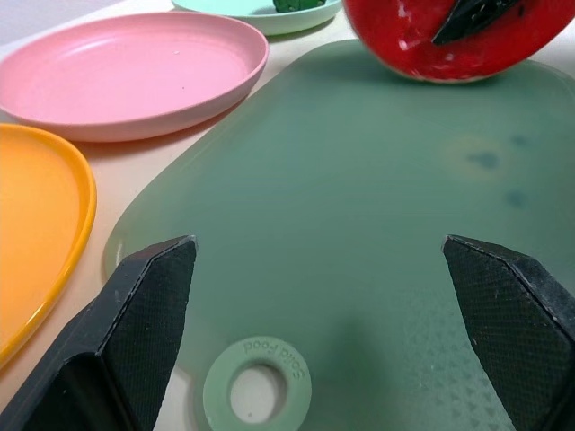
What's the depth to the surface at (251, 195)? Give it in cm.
18.5 centimeters

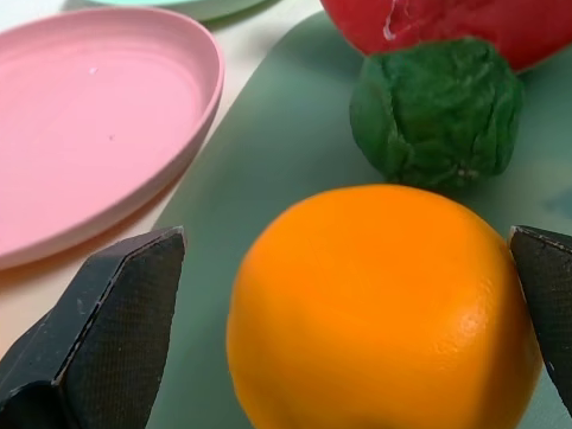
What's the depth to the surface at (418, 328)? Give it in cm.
8.4 centimeters

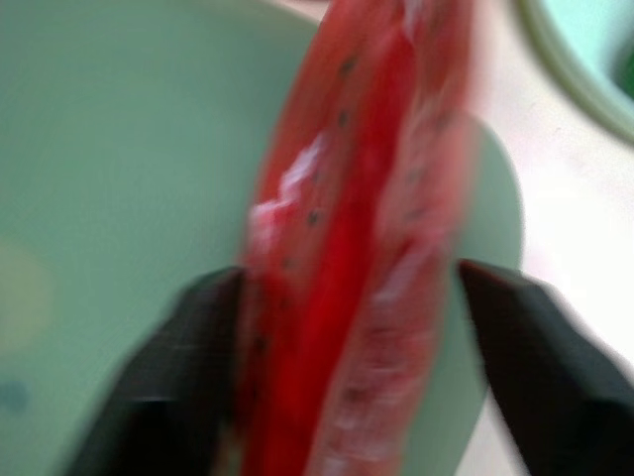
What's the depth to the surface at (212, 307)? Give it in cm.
7.7 centimeters

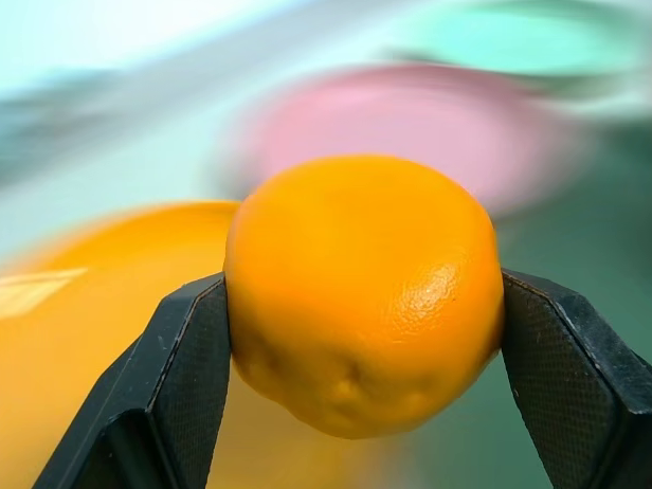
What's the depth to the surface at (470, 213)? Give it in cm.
9.1 centimeters

